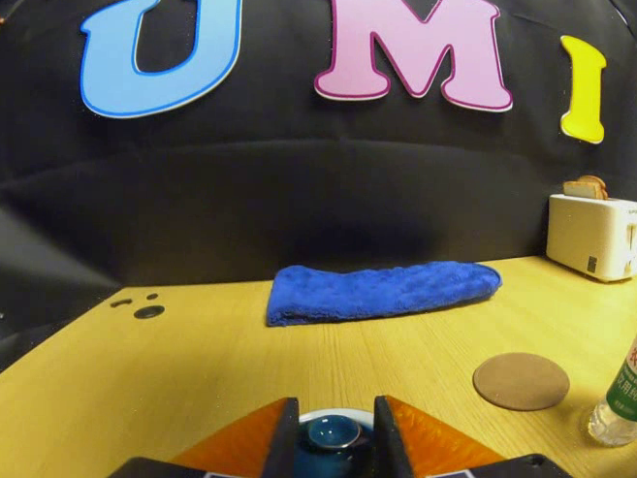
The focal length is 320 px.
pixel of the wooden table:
[170, 360]
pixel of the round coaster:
[521, 380]
